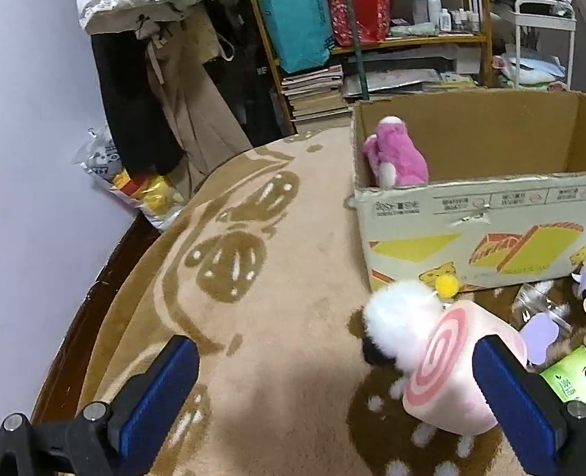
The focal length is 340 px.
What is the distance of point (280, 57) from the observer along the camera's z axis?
0.919m

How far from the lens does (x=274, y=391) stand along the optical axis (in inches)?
9.35

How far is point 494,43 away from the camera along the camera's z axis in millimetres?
794

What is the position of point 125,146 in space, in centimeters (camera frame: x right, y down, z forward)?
(-49.9, -26.5, 88.6)

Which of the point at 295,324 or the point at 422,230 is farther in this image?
the point at 295,324

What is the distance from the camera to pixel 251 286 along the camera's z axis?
0.327 metres

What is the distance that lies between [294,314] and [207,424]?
119 mm

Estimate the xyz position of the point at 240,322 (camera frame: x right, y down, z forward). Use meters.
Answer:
(-0.049, 0.076, 0.300)

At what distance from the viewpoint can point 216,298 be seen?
333 millimetres

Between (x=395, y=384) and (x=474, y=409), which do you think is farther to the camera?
(x=395, y=384)

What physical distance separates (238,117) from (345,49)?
41.0 cm

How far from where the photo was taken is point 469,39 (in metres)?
0.782

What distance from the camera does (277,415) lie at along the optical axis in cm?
22.2

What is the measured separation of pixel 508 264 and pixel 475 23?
97.7 cm

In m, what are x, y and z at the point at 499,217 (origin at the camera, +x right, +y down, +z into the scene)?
(0.128, -0.013, 0.184)

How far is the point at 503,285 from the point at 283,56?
915 mm

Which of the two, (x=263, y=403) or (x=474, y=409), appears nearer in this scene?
(x=474, y=409)

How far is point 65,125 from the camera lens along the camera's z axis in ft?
2.809

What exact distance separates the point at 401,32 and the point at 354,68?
19.4cm

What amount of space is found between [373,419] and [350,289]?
113mm

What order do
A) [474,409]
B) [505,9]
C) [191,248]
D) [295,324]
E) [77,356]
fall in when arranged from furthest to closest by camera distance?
[77,356], [505,9], [191,248], [295,324], [474,409]

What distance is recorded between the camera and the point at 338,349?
0.247m

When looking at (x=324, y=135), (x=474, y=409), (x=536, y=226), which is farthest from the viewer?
(x=324, y=135)
